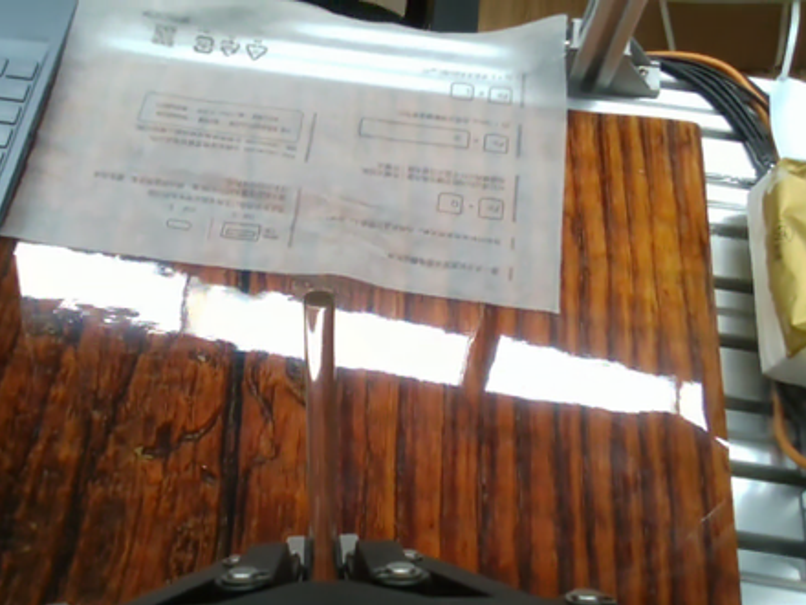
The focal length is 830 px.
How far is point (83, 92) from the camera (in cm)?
56.4
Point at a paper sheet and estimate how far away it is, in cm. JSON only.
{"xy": [281, 138], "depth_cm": 54.9}
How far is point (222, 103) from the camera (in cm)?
56.2
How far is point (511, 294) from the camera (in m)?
0.497
